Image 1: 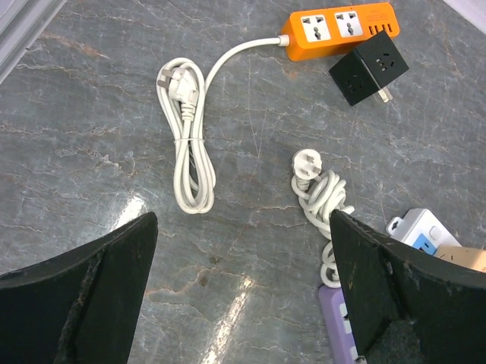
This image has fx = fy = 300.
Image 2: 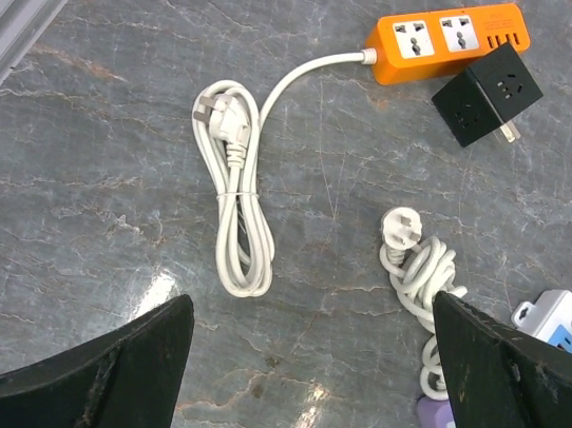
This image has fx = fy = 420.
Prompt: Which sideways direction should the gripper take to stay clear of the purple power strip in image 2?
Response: Left.

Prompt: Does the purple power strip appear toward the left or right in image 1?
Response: Right.

